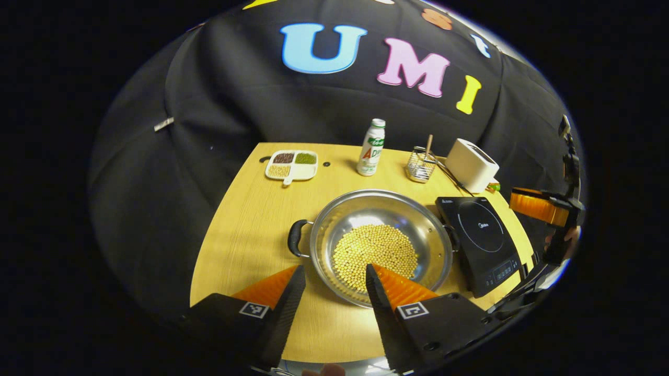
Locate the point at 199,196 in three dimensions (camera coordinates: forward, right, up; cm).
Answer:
(59.3, -62.9, -2.8)

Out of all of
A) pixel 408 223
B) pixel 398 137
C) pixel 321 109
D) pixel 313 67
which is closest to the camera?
pixel 408 223

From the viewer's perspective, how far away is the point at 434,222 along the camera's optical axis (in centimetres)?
31.9

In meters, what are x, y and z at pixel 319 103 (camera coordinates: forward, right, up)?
(0.591, -0.063, 0.406)

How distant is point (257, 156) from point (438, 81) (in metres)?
0.905

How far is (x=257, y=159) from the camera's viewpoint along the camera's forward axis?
551 mm

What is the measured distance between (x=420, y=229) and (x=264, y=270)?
0.349 metres

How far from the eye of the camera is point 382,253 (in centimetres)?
33.0

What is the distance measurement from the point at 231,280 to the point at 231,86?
2.334ft

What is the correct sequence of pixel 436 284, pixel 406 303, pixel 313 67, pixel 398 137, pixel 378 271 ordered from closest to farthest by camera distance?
1. pixel 406 303
2. pixel 378 271
3. pixel 436 284
4. pixel 313 67
5. pixel 398 137

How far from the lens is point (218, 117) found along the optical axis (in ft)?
1.674

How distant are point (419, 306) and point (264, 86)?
29.14 inches

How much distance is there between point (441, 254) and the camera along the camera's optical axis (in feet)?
0.884

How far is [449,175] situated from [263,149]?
0.789 m

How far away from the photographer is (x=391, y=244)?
0.346m

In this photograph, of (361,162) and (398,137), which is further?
(398,137)

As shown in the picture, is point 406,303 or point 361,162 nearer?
point 406,303

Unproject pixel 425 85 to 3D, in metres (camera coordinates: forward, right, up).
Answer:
(0.540, 0.421, 0.553)

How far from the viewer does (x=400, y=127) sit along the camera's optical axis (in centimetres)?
72.0

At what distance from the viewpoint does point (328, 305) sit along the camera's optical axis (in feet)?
0.754

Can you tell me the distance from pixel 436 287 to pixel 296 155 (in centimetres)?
57.7

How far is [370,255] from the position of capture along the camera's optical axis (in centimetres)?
32.6

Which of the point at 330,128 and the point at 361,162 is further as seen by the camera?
the point at 330,128
